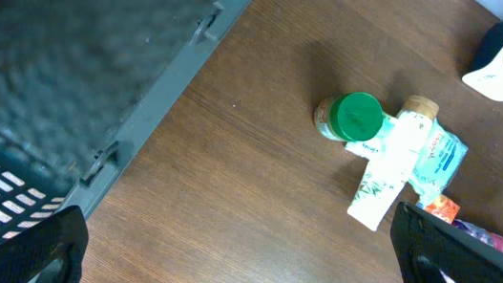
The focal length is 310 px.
the jar width (real) = 2.4 in.
the jar length = 3.8 in.
range to the jar = 16.0 in.
